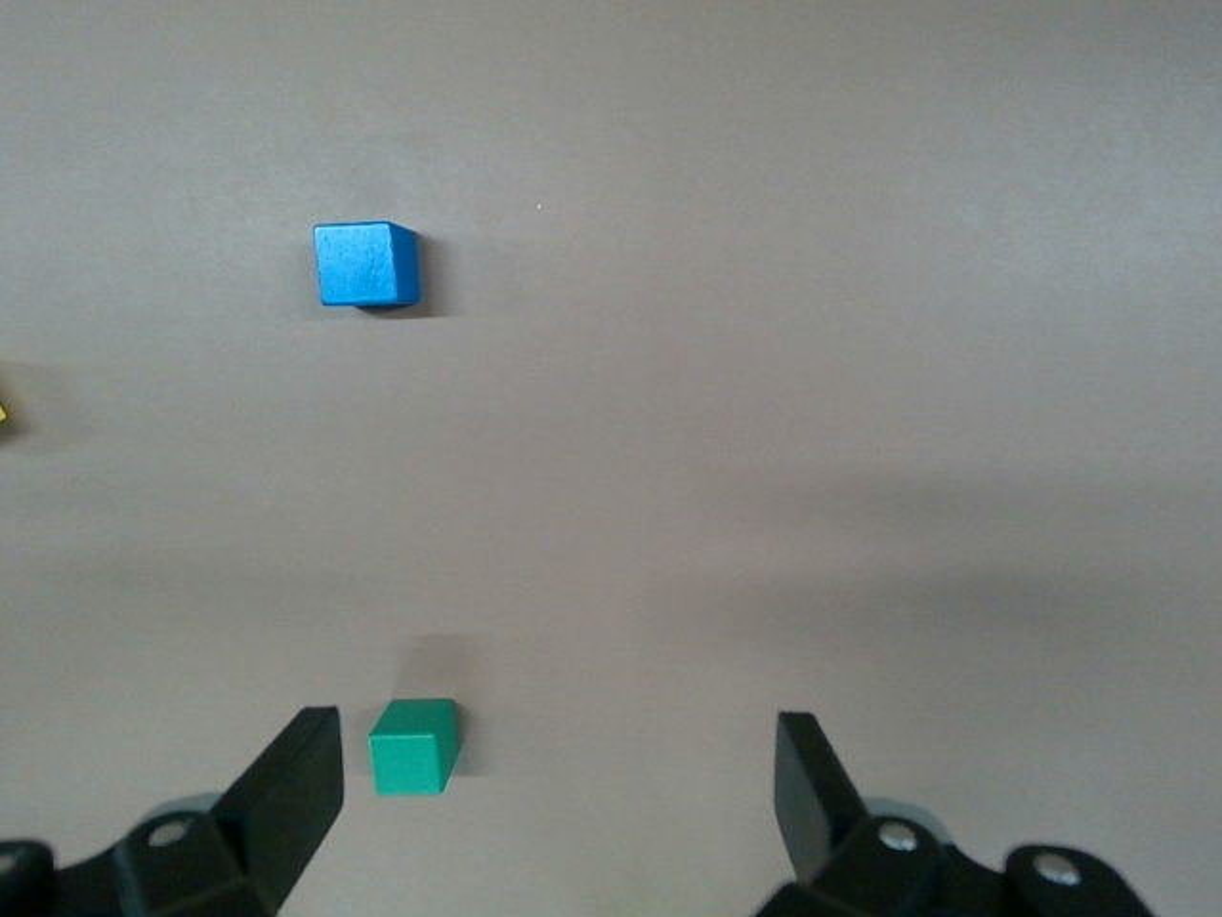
With the wrist camera held in place, toward which side should the green cube near (413,740) be moved to centre it horizontally in the image?
Right.
For grasp planning: is the width of the green cube near (413,740) more than 2in?
Yep.
Which 3D move takes the green cube near (413,740) to the blue block near (367,258), stated as camera left/right, up/down and forward/back distances? In inches, please.
Left by 0.3in / up by 12.6in / back by 2.7in.
Assess: is the blue block near (367,258) too wide for a finger spread of 5.9in?
Nope.
